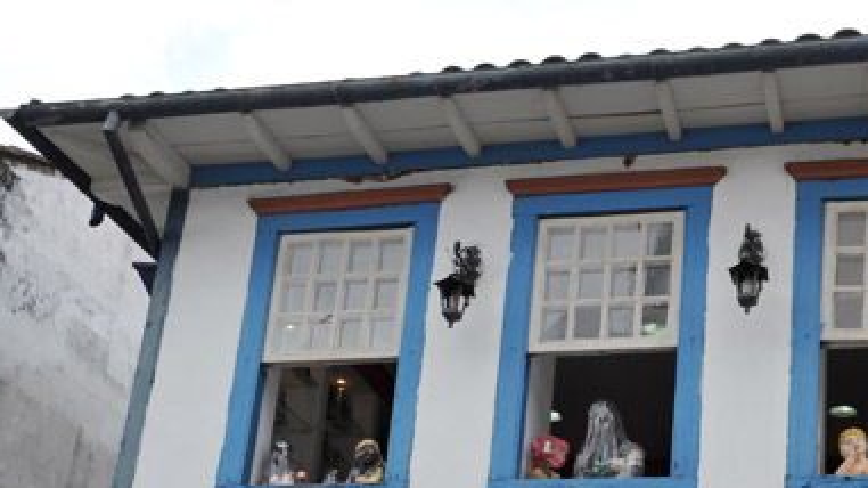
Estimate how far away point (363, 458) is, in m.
10.219
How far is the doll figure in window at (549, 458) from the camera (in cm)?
989.8
